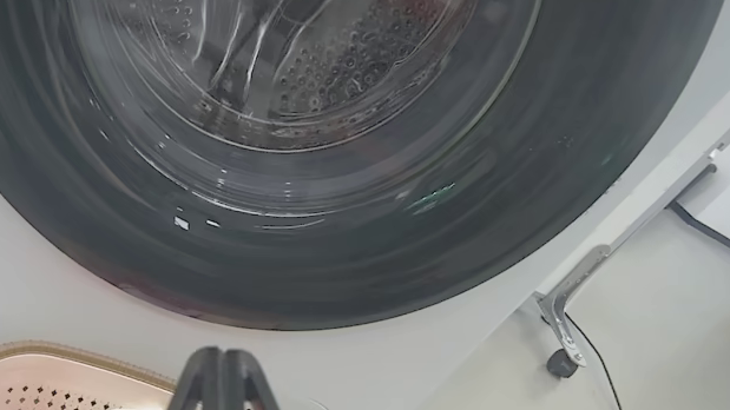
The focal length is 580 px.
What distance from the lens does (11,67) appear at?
35.2cm

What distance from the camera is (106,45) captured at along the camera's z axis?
0.39 metres

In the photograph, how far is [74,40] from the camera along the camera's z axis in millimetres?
373

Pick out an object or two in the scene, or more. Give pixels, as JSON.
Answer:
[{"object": "perforated steel drum", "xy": [356, 53]}]

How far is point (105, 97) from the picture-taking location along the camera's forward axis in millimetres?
393

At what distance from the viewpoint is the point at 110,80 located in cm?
39.3

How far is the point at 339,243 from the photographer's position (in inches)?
17.51

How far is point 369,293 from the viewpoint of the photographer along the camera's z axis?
1.505 feet

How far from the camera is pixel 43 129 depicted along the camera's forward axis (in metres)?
0.37
